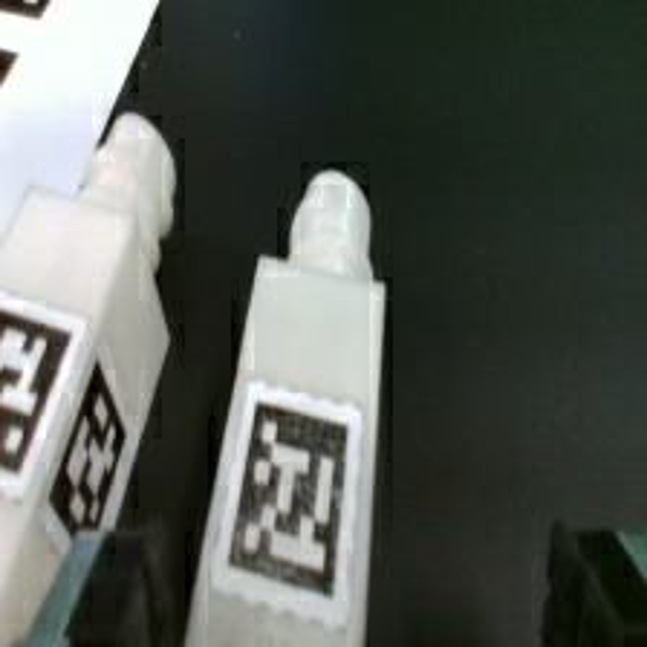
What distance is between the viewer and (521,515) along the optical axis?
4.55 inches

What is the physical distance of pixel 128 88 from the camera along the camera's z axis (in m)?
0.18

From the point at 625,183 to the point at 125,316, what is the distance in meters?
0.16

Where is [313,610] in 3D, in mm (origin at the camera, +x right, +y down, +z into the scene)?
(-3, 29, 80)

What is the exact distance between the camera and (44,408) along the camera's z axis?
0.09 m

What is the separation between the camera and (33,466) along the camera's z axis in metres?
0.09

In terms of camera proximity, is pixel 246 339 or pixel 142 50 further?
pixel 142 50

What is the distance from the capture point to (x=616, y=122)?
0.559 feet

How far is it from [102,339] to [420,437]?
3.12 inches

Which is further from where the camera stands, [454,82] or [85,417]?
[454,82]

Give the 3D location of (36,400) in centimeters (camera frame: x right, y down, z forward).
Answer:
(-5.9, 0.9, 9.3)

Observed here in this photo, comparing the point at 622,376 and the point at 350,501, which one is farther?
the point at 622,376

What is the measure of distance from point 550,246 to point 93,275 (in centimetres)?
13.2

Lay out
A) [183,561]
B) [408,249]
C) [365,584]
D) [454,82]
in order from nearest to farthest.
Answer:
[365,584] → [183,561] → [408,249] → [454,82]

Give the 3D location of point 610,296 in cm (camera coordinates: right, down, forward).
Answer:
(8.7, -0.4, 14.1)

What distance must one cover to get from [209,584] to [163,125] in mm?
115

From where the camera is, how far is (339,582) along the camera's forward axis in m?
0.08

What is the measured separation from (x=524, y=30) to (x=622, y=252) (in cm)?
7.2

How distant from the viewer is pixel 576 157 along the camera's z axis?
163 mm

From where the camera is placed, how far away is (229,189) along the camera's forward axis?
15.6 centimetres

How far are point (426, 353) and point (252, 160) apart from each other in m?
0.07

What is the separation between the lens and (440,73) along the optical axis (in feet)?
0.59

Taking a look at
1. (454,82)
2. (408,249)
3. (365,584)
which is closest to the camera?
(365,584)
